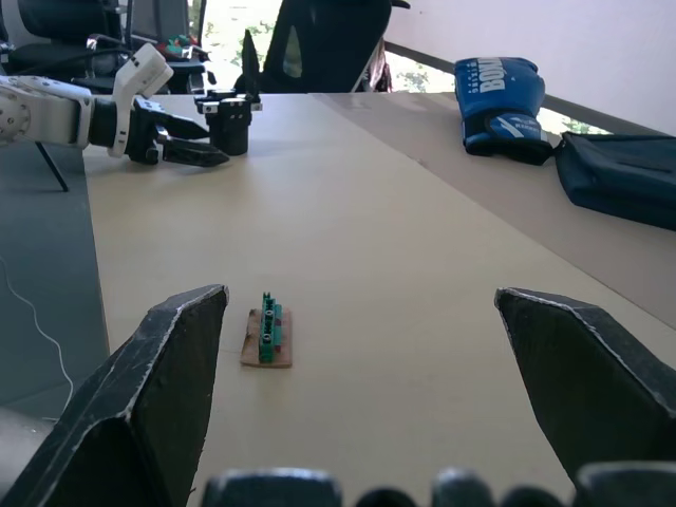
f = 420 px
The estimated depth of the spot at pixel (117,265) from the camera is 303mm.
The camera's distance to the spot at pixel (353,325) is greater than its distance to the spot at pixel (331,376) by 38mm.
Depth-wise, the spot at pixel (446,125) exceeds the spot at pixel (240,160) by 246mm.
